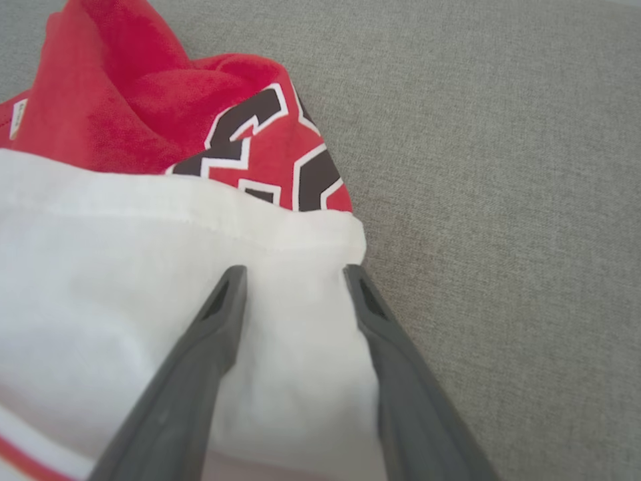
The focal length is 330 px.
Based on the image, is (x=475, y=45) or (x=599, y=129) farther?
(x=475, y=45)

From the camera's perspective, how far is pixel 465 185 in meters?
0.145

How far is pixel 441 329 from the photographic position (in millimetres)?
125

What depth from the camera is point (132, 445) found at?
0.056 meters

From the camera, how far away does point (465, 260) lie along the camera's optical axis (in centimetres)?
13.3

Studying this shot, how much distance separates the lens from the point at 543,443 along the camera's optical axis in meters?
0.112

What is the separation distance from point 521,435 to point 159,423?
0.118m

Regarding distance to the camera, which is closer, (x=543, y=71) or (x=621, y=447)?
(x=621, y=447)

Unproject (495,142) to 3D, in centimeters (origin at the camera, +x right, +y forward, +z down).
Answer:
(8.1, 15.4, -4.5)

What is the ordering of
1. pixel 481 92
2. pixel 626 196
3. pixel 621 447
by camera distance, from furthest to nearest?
pixel 481 92 → pixel 626 196 → pixel 621 447

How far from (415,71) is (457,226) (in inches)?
3.53

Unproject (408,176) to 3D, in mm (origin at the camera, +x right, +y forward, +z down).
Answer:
(39, 147, -28)

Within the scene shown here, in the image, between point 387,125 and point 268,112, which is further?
point 387,125

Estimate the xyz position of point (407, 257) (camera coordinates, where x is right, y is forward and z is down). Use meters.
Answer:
(0.035, 0.134, 0.007)

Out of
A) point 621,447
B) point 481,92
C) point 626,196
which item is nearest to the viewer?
point 621,447

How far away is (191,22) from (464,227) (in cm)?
19.9

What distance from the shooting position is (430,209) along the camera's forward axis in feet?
0.464

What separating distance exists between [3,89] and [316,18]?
191mm

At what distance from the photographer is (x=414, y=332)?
0.124 meters

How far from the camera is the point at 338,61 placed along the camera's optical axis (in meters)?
0.177

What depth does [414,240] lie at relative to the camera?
13.6cm

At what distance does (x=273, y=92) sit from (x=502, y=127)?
0.356ft

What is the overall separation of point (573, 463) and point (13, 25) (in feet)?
1.261
